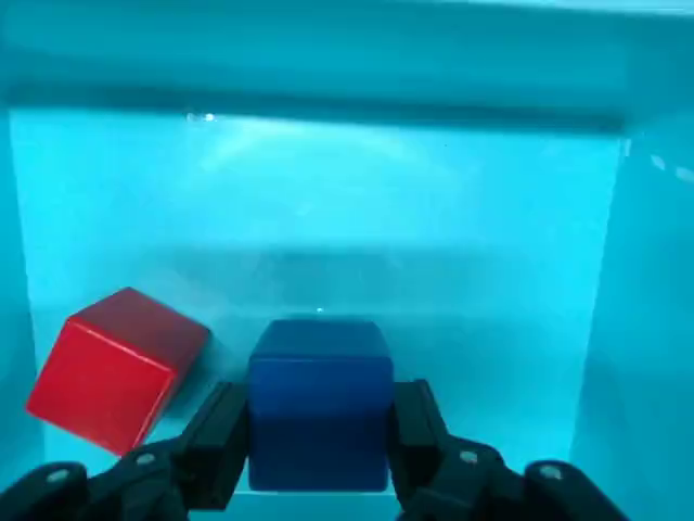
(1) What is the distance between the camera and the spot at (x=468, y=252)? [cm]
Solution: 21.7 centimeters
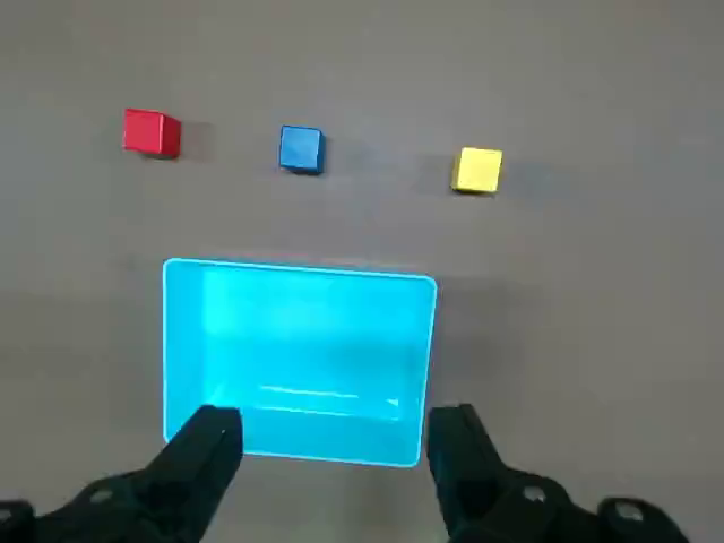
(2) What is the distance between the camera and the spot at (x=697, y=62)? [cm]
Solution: 54.4 centimeters
